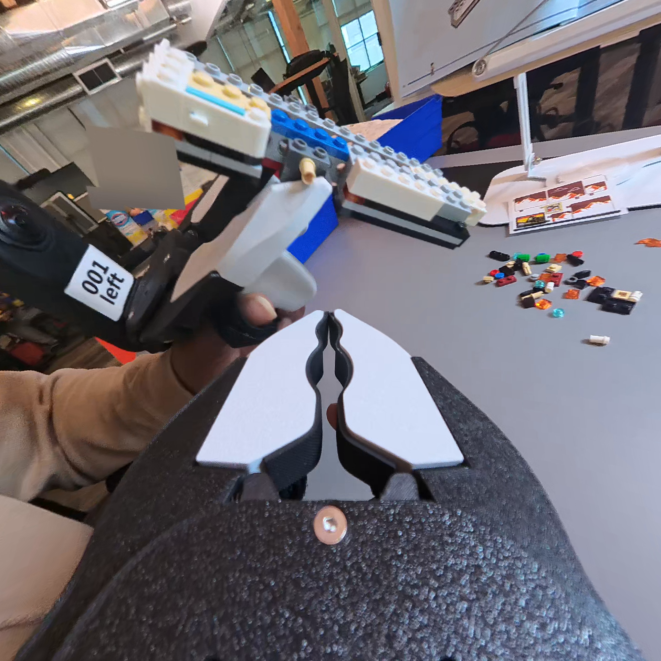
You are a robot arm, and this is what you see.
* **nearer to lens (pixel (196,418) / the lego assembly @ (311,143)):** pixel (196,418)
* **sensor-to-sticker sheet @ (561,207) distance (cm):** 31.9
* **depth of the grey table @ (500,411) (cm):** 19.8
* **the blue bin @ (411,136) depth estimate (cm):** 57.6
* **pixel (507,97) distance from viewpoint (cm):** 138.9
* **pixel (484,420) depth estimate (cm):** 7.3
* **nearer item, pixel (339,52) vs pixel (449,282):** pixel (449,282)
* **3D dist the blue bin @ (411,136) to the grey table @ (500,411) (cm):** 59.8
